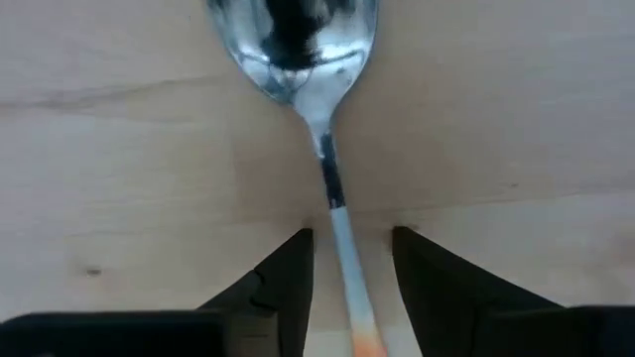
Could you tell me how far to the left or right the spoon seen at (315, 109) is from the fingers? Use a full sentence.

The lateral move that lines the hand up with the spoon seen at (315, 109) is 0.012 m to the left.

